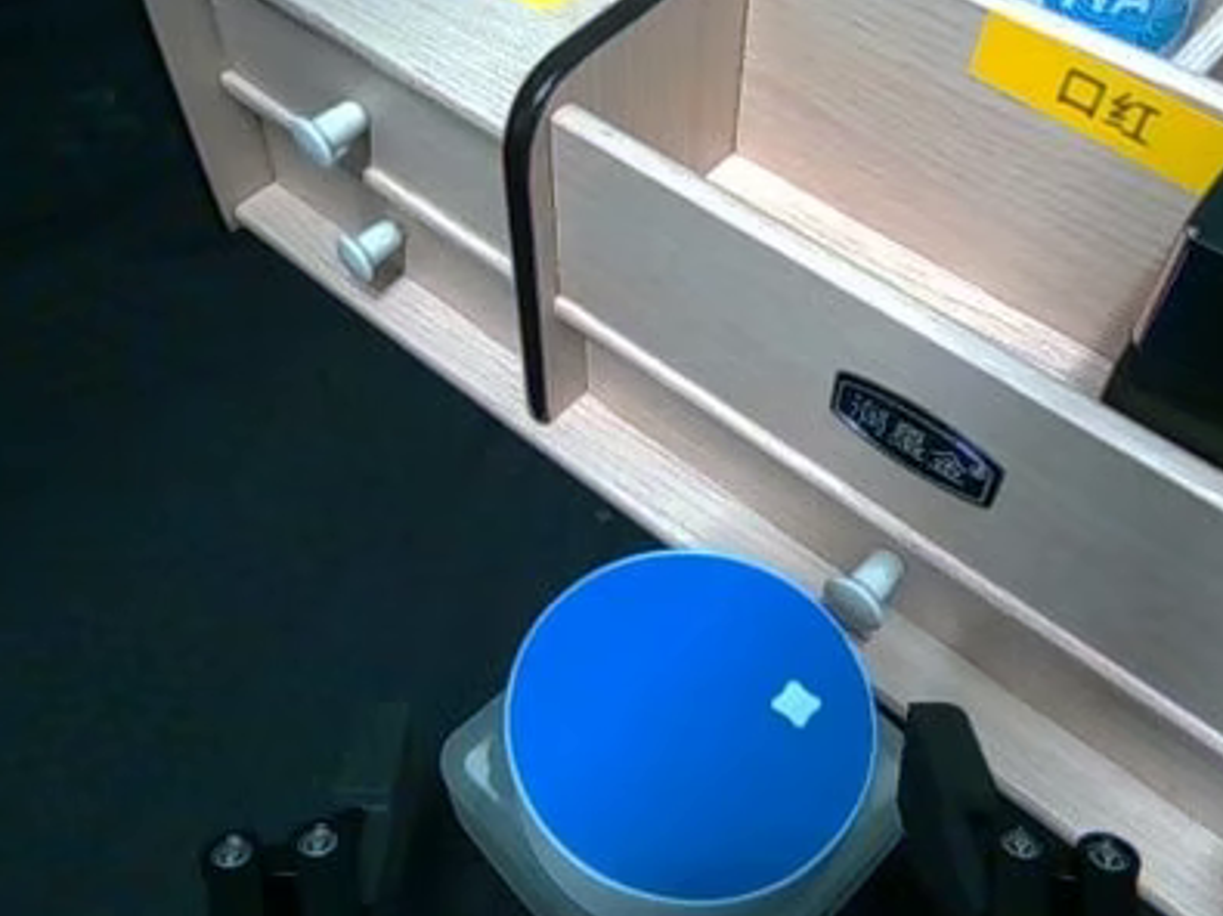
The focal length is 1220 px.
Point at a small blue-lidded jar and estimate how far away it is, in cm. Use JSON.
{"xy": [695, 728], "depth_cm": 17.5}
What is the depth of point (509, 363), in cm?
28.0
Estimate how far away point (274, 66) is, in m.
0.27
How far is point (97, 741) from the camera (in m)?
0.23
